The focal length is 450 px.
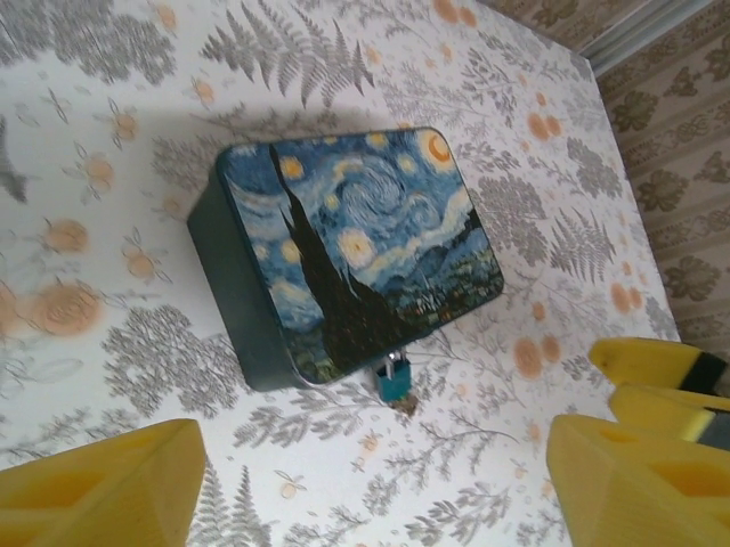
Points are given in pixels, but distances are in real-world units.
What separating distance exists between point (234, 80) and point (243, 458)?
25.9 centimetres

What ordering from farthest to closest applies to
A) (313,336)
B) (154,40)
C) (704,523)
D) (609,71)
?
1. (609,71)
2. (154,40)
3. (313,336)
4. (704,523)

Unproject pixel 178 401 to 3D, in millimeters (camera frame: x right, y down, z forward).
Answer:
(-105, 70, 243)

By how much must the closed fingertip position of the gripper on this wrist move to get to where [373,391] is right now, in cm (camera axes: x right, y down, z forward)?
(0.1, 4.9, 22.1)

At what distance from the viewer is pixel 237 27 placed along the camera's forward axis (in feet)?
1.108

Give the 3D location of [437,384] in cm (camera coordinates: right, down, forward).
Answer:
(5.4, 8.7, 34.8)

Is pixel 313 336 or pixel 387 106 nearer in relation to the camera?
pixel 313 336

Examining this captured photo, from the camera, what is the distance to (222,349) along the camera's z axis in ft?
0.868

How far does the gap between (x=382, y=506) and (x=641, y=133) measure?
27.68 inches

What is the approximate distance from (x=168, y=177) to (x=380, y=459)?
0.231 m

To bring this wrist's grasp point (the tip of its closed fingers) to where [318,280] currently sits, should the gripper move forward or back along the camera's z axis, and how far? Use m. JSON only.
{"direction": "forward", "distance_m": 0.133}

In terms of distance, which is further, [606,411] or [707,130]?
[707,130]

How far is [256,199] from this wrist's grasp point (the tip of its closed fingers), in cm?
15.6

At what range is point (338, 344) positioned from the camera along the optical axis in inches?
8.78

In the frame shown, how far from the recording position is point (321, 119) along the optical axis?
0.359 meters

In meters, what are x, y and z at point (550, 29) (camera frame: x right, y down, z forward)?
(0.283, -0.383, 0.687)

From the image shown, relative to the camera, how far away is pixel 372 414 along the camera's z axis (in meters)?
0.309

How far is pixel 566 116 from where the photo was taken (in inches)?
24.16

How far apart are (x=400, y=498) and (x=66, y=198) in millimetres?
277

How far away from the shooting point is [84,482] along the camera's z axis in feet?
0.233

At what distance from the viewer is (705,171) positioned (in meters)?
0.633

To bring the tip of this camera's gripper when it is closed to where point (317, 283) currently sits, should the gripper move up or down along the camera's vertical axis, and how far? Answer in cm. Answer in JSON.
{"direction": "up", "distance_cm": 3.0}

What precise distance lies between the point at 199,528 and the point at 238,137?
0.798ft

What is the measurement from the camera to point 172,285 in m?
0.258

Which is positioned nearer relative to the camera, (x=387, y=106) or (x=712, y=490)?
(x=712, y=490)

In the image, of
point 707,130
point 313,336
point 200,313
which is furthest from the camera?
point 707,130

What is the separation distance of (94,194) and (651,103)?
78.1 centimetres
